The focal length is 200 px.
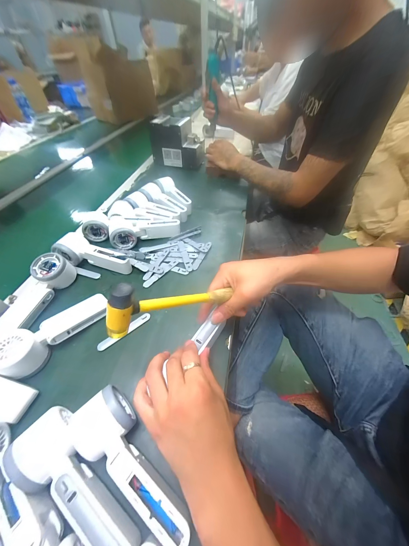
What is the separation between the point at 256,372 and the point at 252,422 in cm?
9.8

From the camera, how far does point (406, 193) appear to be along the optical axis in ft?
4.429

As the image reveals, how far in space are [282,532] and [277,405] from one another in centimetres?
31.3

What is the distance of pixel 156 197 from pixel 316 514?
2.306 feet

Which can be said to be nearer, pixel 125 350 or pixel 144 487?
pixel 144 487

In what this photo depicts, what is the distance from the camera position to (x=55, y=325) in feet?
1.044

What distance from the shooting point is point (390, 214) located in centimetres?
138.5

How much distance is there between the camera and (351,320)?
0.409 metres

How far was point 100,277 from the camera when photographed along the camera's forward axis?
1.393 ft

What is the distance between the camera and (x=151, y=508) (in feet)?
0.625

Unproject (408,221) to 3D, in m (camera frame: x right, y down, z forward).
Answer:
(1.275, -0.323, 1.244)

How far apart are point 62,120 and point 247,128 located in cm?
114.9

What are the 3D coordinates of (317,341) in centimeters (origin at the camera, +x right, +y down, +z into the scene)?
(23.1, 13.9, 40.7)

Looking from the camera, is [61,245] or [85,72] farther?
[85,72]

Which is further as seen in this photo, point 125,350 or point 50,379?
point 125,350

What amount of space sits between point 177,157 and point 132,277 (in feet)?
1.873

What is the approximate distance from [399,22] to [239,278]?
61.7 cm

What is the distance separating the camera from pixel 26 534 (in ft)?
0.589

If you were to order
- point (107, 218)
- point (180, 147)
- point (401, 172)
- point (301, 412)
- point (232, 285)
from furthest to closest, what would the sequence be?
point (401, 172) → point (180, 147) → point (107, 218) → point (301, 412) → point (232, 285)

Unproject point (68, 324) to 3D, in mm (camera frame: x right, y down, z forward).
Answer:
(-222, 83, 324)

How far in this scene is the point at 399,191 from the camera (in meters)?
1.360

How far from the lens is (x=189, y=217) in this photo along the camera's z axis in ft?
1.888

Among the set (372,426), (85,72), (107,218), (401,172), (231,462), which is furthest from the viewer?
(401,172)
